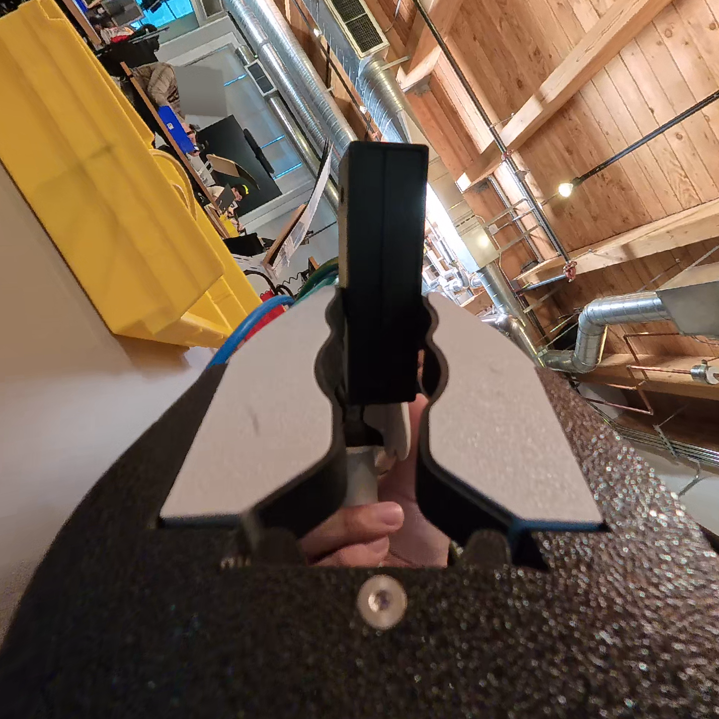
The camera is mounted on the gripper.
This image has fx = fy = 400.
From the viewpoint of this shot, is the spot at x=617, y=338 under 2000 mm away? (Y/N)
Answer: N
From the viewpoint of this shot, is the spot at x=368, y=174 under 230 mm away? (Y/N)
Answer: Y
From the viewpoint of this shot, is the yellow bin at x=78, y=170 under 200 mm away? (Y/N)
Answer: N
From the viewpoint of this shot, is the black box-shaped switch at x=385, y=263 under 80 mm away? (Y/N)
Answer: N
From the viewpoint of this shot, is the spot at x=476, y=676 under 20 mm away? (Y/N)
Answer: N
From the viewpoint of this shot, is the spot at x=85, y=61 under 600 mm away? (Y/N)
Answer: Y
